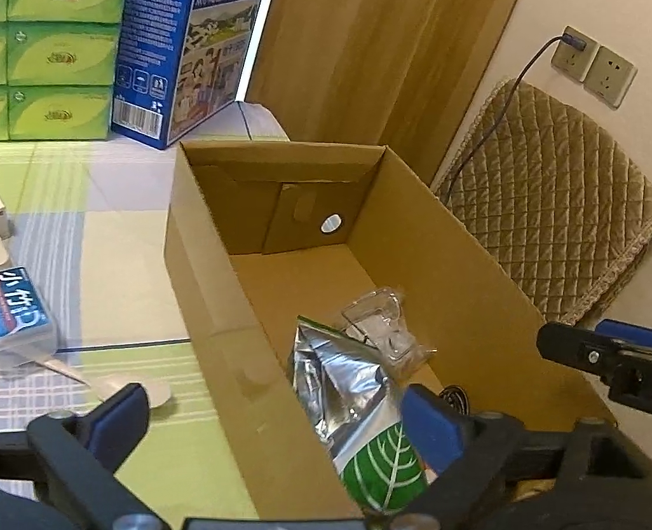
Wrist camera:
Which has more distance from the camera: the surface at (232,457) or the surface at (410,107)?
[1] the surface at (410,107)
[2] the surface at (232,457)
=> 1
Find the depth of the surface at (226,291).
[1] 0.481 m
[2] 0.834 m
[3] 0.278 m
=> 3
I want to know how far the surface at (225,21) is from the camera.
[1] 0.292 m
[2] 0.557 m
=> 2
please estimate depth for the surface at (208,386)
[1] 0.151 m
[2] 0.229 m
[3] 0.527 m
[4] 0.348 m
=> 4
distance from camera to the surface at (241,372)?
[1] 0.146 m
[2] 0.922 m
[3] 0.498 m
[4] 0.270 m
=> 4
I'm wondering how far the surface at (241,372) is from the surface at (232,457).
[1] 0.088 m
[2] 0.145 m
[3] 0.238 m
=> 1
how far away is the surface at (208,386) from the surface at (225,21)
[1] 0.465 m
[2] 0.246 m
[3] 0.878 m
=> 1
